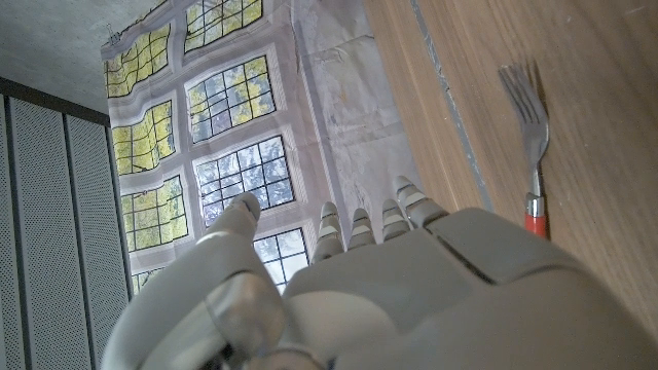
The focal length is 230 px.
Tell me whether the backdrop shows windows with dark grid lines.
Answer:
Yes, it does.
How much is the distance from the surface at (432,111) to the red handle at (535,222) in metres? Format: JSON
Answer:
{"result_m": 0.211}
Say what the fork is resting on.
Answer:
The fork is resting on a brown wooden surface.
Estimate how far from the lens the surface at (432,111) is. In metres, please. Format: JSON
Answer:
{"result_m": 0.346}
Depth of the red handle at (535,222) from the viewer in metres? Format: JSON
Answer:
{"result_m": 0.183}
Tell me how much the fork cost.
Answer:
I can't tell the fork's price from this photo.
